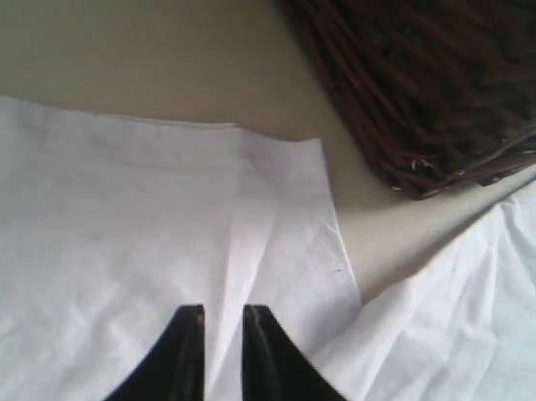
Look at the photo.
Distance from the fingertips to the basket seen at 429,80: 5.4 inches.
